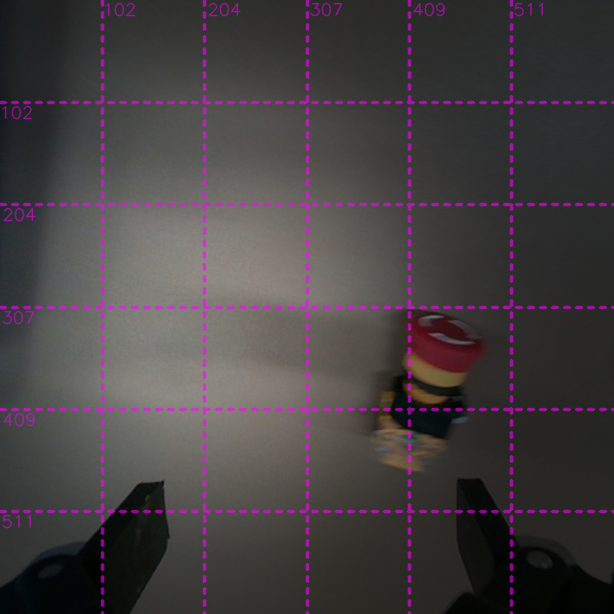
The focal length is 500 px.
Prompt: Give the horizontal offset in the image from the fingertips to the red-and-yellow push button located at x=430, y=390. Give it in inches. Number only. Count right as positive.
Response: +2.1

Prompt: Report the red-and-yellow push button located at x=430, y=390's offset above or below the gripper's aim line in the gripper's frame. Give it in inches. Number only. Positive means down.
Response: -0.5

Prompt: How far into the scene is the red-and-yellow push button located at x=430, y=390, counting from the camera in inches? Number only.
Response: 9.3

